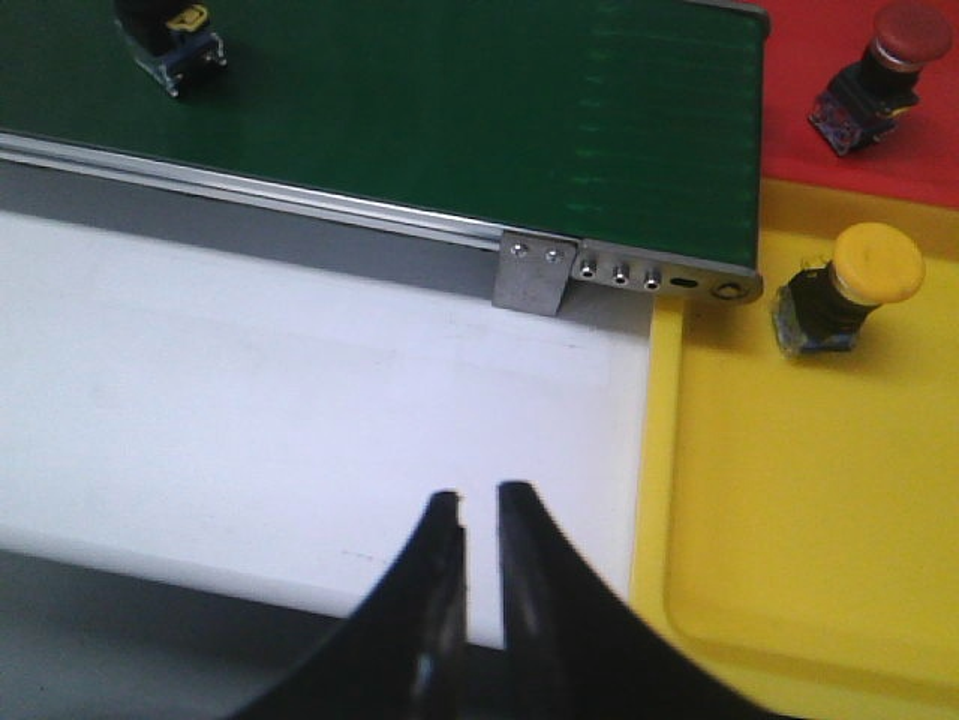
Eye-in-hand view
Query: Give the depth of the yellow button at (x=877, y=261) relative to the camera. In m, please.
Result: 0.310 m or so.
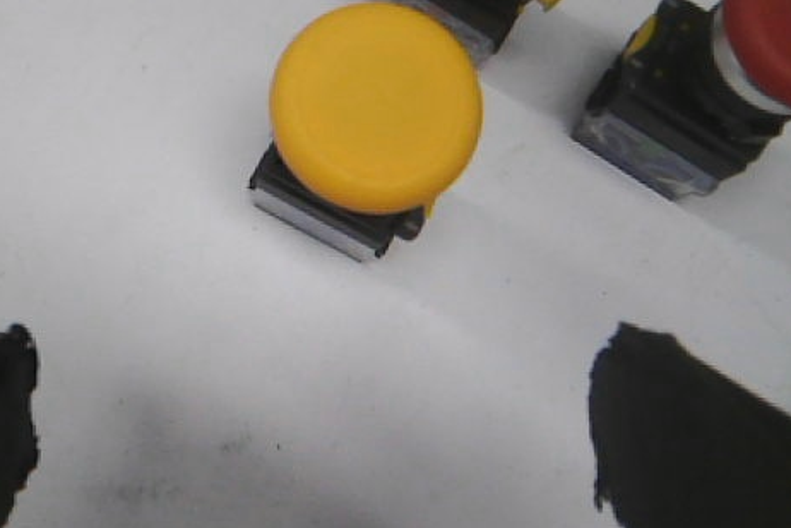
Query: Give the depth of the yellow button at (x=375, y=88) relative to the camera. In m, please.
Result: 0.148 m or so.
